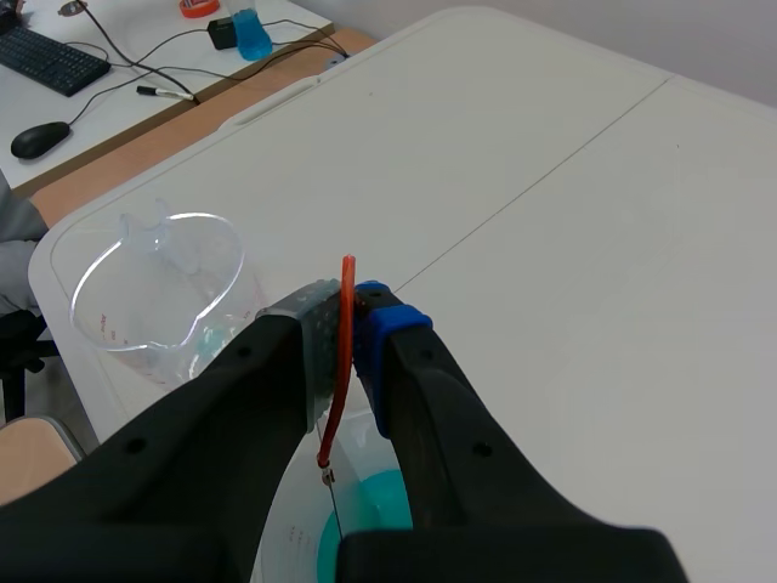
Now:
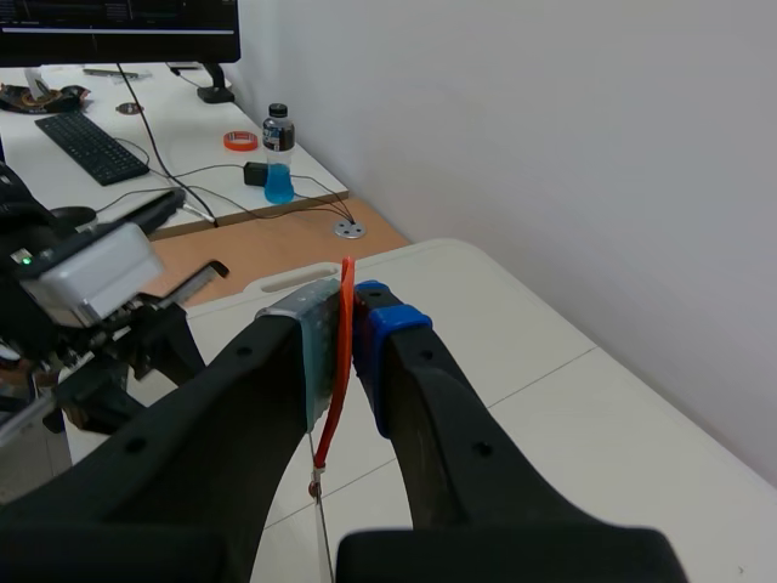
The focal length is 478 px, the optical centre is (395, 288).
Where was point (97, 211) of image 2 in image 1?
[70, 124]
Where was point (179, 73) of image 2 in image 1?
out of view
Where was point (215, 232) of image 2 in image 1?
[197, 109]
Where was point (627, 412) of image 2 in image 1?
[730, 141]
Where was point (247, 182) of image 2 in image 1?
[217, 47]
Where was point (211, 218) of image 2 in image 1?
[189, 95]
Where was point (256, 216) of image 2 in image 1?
[238, 80]
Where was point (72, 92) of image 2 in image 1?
[5, 7]
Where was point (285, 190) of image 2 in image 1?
[261, 41]
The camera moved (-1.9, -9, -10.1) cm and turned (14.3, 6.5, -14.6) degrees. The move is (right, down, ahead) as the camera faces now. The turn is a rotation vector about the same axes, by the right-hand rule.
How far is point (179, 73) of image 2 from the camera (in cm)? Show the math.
In image 1: out of view, so can't triangulate
Depth ≈ 163.7 cm
